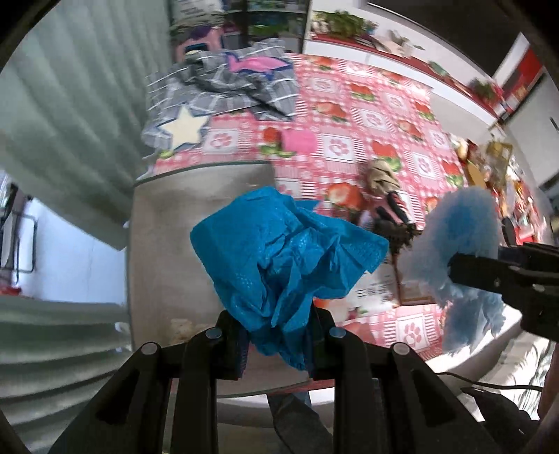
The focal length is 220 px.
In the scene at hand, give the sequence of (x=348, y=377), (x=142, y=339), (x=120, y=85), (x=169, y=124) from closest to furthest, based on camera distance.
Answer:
(x=348, y=377) → (x=142, y=339) → (x=169, y=124) → (x=120, y=85)

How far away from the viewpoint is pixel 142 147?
2.944ft

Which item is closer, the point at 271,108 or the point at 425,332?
the point at 425,332

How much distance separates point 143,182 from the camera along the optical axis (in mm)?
258

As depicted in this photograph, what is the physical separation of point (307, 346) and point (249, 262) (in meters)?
0.041

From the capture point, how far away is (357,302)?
0.258 meters

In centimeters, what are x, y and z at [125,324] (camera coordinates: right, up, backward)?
(-69.5, -40.9, -76.5)

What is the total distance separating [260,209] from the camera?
3.78 inches

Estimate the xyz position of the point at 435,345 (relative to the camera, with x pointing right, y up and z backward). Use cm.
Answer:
(30.3, -20.3, -27.9)

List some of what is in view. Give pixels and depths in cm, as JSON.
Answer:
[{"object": "grey open-topped bin", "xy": [182, 224], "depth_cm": 33.7}, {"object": "bench", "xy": [349, 115], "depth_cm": 45.4}, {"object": "crumpled bright-blue cloth", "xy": [287, 251], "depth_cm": 8.8}]

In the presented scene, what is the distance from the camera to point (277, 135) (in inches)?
16.26

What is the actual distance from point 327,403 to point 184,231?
88.5cm

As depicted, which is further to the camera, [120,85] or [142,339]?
[120,85]

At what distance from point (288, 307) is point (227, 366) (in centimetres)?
3.4

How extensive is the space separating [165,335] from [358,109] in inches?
25.99

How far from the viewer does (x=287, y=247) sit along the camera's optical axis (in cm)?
8.9

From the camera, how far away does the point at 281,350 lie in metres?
0.090

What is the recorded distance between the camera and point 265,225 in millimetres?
91
